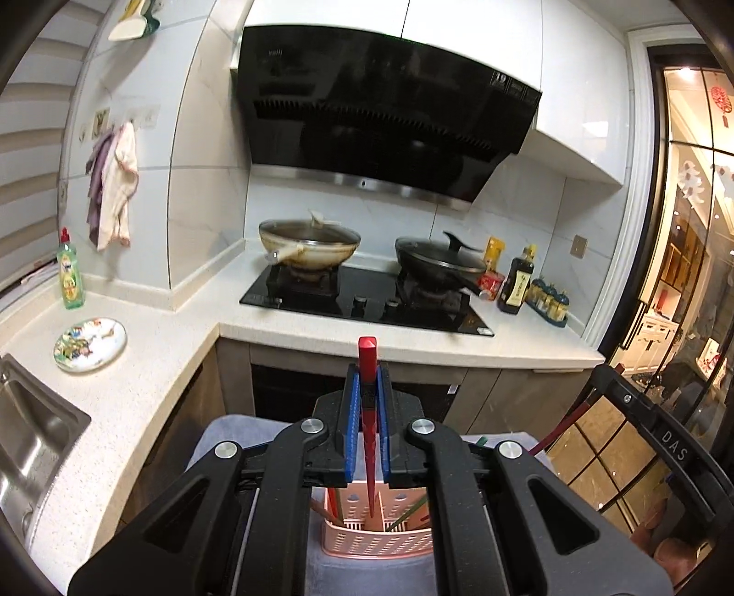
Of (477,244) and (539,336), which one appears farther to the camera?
(477,244)

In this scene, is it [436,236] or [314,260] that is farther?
[436,236]

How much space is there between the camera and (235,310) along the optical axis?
0.679 m

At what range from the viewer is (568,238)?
1.079 meters

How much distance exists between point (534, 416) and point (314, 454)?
1.135 meters

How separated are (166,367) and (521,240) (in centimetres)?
143.6

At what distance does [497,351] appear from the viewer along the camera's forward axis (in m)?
0.736

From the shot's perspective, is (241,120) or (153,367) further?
(241,120)

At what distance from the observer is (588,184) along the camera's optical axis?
925 mm

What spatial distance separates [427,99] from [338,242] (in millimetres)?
500

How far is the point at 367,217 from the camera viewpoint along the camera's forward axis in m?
1.126

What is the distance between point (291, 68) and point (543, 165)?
1162mm

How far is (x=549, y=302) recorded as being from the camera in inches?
41.43

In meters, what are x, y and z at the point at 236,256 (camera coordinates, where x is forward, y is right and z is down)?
(1.028, -0.519, -0.161)

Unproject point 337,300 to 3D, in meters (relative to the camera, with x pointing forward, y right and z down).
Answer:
(0.839, -0.091, 0.009)

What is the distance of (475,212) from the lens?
114.3 cm

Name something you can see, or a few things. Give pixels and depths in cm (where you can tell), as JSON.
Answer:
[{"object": "plate", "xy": [90, 344]}, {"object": "bright red chopstick", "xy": [368, 413]}, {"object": "pink perforated utensil basket", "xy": [376, 541]}, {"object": "sink", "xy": [28, 440]}, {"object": "soap bottle", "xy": [71, 275]}, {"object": "white counter", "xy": [528, 349], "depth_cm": 77.9}]

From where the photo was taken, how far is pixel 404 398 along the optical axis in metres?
0.099
